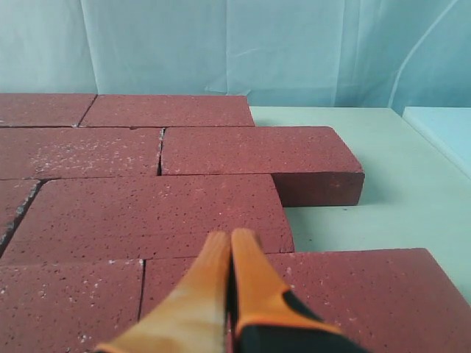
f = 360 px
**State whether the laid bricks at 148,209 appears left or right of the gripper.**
left

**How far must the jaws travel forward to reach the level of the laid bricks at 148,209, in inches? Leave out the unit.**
8.1

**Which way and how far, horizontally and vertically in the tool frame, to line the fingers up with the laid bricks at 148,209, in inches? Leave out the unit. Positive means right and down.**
(-3.1, 3.6)

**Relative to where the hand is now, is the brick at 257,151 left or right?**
right

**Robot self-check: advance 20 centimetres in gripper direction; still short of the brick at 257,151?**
Yes

